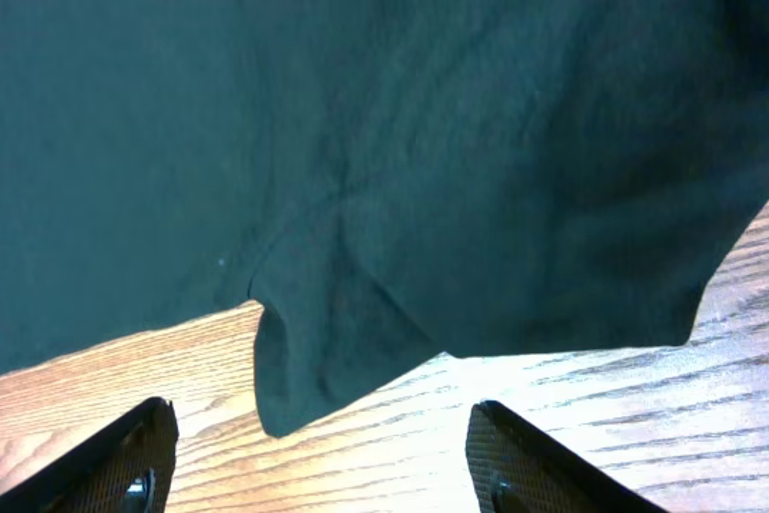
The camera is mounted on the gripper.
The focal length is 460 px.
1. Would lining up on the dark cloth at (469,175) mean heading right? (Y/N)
Y
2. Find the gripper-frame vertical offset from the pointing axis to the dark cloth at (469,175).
Shift 2.9 cm up.
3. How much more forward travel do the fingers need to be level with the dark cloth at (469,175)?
I'd say 8.6 cm.
